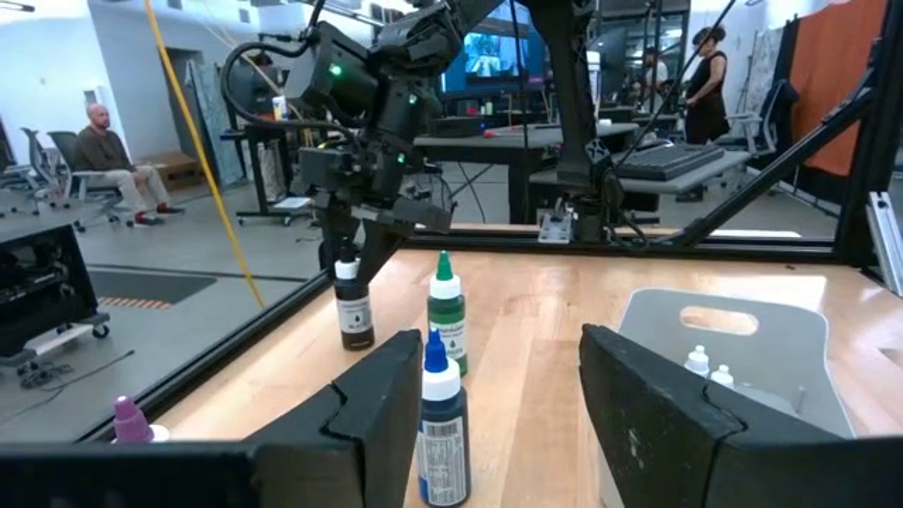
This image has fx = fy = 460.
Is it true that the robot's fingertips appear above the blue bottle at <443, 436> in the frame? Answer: Yes.
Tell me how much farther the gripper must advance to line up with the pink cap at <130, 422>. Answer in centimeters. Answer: About 8 centimeters.
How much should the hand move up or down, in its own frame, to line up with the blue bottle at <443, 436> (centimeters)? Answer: The TCP, moving up or down in the gripper frame to center on the blue bottle at <443, 436>, needs to go 14 centimeters down.
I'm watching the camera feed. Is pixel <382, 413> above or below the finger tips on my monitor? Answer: Pixel <382, 413> appears below the finger tips in the image.
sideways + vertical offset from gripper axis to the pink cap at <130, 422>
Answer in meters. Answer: To line the gripper up with the pink cap at <130, 422> in its own frame, it should move 0.17 meters to the left and 0.10 meters down.
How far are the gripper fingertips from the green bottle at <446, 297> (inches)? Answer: The fingertips are 12 inches from the green bottle at <446, 297>.
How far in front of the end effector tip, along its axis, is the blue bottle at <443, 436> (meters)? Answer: Still 0.13 meters.
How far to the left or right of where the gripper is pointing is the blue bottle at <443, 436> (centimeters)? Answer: 2 centimeters to the left, more or less.
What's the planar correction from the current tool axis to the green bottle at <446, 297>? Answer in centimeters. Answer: Aligning the claw with the green bottle at <446, 297> in the end effector's frame takes 2 centimeters to the left and 12 centimeters down.
